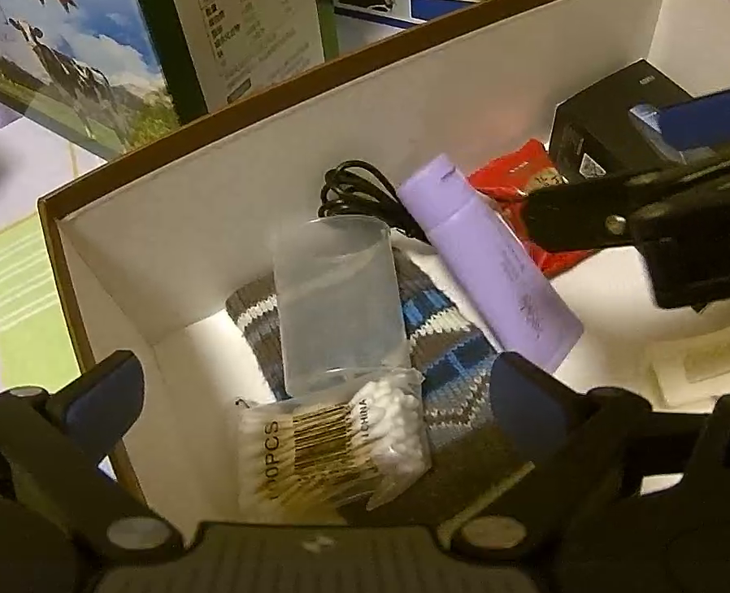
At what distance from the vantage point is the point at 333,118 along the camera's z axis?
237 millimetres

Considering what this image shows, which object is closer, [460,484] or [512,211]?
[460,484]

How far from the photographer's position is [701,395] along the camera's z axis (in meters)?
0.24

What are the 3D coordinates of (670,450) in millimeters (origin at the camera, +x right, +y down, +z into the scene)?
(48, 25, 84)

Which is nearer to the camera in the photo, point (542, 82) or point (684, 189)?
point (684, 189)

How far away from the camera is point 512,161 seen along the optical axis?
0.31 meters

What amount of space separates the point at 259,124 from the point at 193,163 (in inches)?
1.15

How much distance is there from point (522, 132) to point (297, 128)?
0.450ft

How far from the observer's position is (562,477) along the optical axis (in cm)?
7.6

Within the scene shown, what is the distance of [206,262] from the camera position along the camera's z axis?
0.864 ft

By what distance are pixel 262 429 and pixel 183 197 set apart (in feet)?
0.32

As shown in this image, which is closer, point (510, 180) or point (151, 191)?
point (151, 191)

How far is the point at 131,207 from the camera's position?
216 mm

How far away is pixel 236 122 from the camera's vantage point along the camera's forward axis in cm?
21.4

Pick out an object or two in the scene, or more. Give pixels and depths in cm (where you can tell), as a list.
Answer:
- cable (358, 201)
- clear container (334, 307)
- box (497, 54): 25.7 cm
- cotton-swab pack (334, 453): 21.8 cm
- knitted pouch (440, 339): 25.3 cm

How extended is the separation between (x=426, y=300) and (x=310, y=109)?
0.10 meters

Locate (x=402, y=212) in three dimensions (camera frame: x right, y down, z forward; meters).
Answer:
(0.017, -0.037, 0.269)

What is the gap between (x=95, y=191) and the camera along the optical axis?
20.2cm
